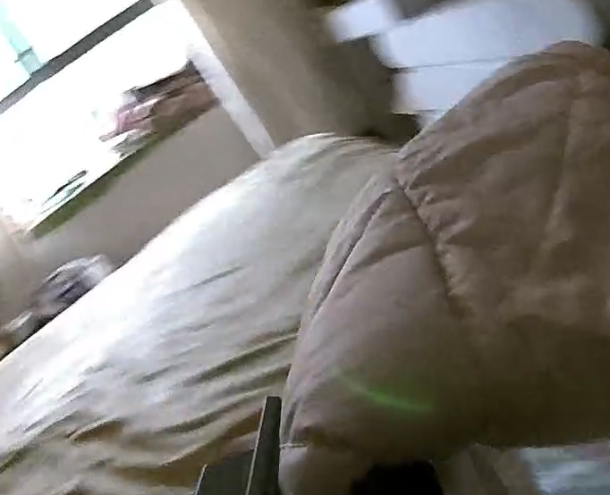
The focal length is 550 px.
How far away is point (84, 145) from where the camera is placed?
2865 mm

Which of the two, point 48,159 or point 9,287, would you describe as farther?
point 48,159

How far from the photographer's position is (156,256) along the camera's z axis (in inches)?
55.11

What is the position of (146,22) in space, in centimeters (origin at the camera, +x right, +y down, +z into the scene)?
(-96.0, -136.9, 303.6)

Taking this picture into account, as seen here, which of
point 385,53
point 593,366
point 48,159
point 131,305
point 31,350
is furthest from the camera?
point 48,159

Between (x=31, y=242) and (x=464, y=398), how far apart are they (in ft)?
9.199

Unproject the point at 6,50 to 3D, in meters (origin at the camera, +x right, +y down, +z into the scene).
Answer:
(-1.815, -1.223, 2.842)

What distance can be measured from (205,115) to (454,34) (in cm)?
145.3

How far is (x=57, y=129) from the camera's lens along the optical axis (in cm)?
300.4

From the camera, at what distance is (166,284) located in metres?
1.138

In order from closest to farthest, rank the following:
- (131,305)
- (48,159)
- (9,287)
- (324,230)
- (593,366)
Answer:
(593,366) < (324,230) < (131,305) < (9,287) < (48,159)

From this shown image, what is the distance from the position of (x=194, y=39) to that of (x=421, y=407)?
2.637 m

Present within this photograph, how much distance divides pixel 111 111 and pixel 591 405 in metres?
3.049

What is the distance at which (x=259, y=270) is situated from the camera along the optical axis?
2.887 ft

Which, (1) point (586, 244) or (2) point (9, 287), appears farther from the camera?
(2) point (9, 287)

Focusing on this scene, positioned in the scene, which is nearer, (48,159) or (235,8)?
(235,8)

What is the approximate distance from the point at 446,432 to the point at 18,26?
356.1 centimetres

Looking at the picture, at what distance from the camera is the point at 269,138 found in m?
2.582

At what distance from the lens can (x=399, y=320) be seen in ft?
0.287

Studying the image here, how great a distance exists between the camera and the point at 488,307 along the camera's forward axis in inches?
3.21

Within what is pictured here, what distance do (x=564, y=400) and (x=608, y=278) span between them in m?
0.021

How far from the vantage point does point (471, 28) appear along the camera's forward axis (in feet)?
4.716

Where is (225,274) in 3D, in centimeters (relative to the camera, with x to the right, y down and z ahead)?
(-13.9, 4.7, 96.0)
